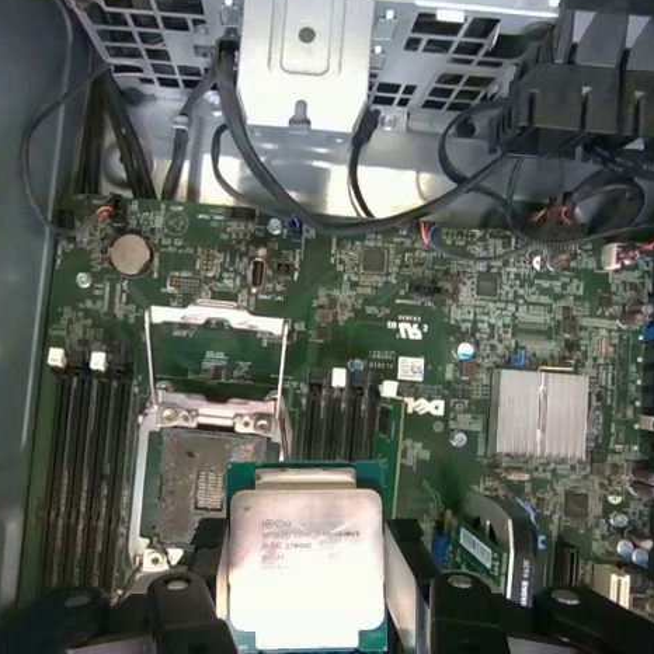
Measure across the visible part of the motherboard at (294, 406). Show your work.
Physical span ≈ 30.2 cm
Edges: (40, 396), (643, 420)
Span in the image = √((643 - 40)² + (420 - 396)²) = 603 px
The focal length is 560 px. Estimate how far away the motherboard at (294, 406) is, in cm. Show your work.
Depth = focal length · physical span / span in the image = 560 · 30.2 / 603 = 28.0 cm
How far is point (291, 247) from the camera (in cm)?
28.4
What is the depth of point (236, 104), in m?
0.215
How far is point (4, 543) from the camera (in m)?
0.265
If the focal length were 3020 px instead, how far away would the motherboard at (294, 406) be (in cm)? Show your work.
Depth = focal length · physical span / span in the image = 3020 · 30.2 / 603 = 151.3 cm
